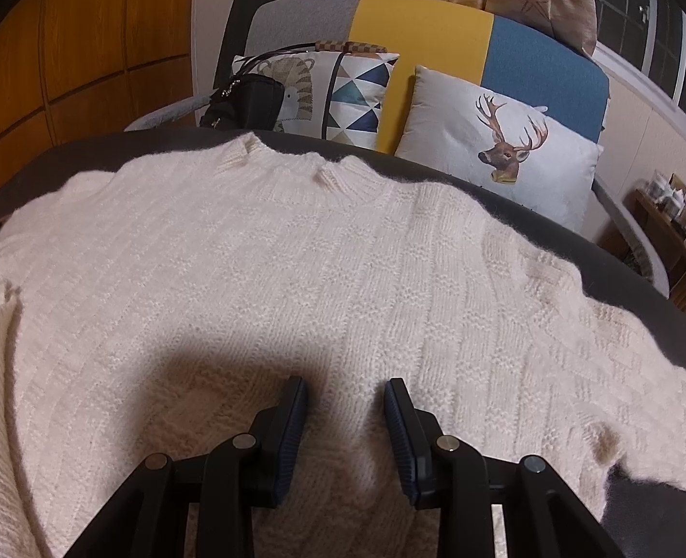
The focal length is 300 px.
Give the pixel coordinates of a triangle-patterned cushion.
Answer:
(357,95)

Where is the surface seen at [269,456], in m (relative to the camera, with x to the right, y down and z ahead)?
(-0.020, 0.048, 0.069)

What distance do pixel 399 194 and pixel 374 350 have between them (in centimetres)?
13.7

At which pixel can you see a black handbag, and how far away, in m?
[250, 100], 0.589 m

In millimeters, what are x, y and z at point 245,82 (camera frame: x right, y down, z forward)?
(-243, -502, 606)

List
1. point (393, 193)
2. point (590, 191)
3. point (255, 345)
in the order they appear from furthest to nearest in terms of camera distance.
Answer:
point (590, 191)
point (393, 193)
point (255, 345)

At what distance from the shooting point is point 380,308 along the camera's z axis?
147 millimetres

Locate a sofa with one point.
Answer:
(449, 33)

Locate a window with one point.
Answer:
[666,57]

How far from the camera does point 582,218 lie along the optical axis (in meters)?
0.562

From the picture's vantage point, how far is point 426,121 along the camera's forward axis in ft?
1.993

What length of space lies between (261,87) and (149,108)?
32.46 inches

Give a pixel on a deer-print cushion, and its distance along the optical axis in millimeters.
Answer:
[497, 149], 556 millimeters

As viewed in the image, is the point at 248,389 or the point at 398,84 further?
the point at 398,84

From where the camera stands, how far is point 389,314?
144mm

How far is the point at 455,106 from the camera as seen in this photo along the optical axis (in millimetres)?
565

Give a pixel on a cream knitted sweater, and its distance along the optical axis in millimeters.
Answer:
(279,270), 162 millimeters

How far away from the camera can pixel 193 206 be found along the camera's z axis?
0.659 ft

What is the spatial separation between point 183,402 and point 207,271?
7.7cm

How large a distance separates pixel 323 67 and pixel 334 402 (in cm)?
76.3

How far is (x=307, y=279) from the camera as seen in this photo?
0.158 m

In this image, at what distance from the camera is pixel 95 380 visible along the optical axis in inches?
4.06

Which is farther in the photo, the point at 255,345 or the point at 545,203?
the point at 545,203
